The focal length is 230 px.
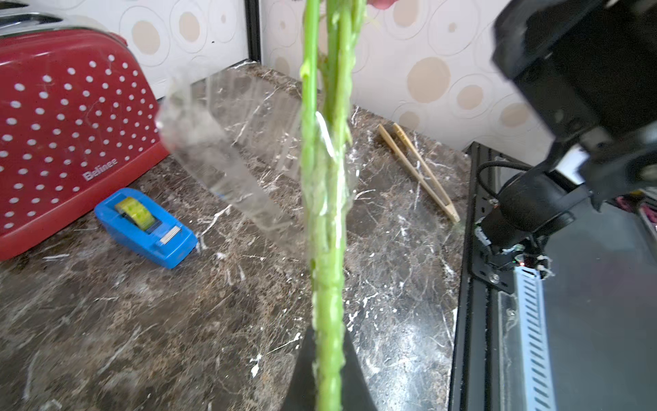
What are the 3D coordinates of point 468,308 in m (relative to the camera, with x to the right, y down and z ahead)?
(0.222, 0.150, 0.357)

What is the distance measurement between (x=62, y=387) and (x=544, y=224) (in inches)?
23.50

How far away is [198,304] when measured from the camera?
293 millimetres

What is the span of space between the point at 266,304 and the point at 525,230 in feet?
1.292

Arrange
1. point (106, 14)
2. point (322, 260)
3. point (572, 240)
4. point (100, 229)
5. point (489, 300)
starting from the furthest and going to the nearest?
point (572, 240) > point (106, 14) > point (489, 300) > point (100, 229) > point (322, 260)

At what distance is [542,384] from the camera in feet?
0.984

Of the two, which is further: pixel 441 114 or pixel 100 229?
pixel 441 114

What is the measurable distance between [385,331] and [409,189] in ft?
0.893

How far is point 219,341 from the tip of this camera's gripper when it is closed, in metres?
0.242

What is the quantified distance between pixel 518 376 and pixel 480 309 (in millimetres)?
80

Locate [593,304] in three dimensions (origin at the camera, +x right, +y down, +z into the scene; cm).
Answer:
(45.2, 15.8, 38.6)

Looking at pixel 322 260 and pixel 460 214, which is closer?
pixel 322 260

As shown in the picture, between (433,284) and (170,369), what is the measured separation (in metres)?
0.363

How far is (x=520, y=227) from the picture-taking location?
0.347 metres

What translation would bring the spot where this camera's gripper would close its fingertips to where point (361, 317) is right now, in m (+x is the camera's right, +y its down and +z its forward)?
(0.049, 0.095, 0.222)

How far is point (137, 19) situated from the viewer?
18.35 inches

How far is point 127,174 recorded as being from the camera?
0.360 m

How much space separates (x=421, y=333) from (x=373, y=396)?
102 mm

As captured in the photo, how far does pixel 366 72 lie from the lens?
0.661 meters

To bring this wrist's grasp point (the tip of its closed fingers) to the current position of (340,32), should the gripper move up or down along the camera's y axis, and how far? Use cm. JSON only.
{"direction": "up", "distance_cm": 10.1}

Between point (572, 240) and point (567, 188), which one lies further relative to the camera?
point (572, 240)

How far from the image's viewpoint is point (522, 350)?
12.62 inches

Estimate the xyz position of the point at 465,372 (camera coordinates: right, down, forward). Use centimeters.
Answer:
(18.3, 20.5, 30.0)

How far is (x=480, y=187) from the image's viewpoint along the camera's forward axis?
0.513 meters

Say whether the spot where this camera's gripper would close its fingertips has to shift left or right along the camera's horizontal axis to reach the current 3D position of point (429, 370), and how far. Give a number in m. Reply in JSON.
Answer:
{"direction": "right", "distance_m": 0.132}

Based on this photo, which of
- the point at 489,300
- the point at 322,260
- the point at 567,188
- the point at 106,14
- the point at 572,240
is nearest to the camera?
the point at 322,260

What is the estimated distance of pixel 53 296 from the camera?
27.3cm
